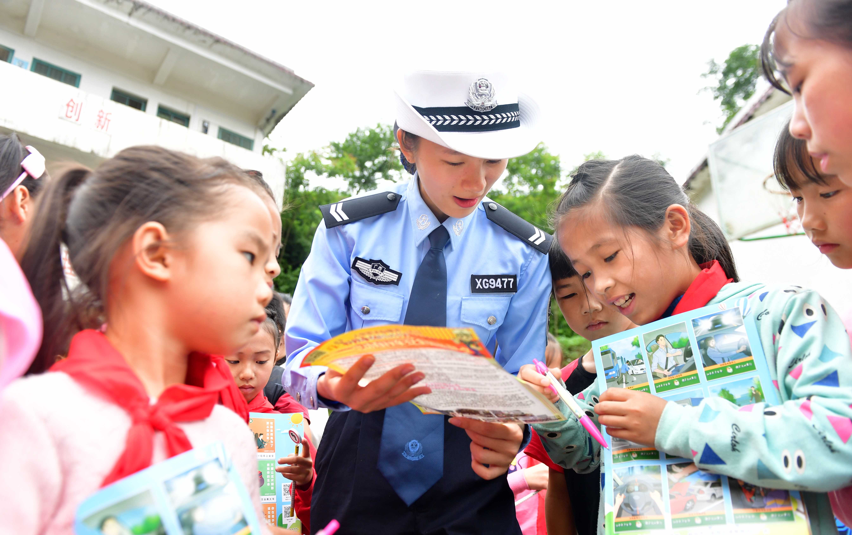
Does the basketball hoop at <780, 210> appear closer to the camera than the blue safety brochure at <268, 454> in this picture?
no

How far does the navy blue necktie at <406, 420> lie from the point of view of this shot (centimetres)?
132.9 cm

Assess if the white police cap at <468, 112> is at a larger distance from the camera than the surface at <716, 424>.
yes

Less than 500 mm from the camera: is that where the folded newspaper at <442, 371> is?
no

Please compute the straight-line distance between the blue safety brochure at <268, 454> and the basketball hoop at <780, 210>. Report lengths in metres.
4.213 m

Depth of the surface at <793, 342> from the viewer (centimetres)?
103.7 cm

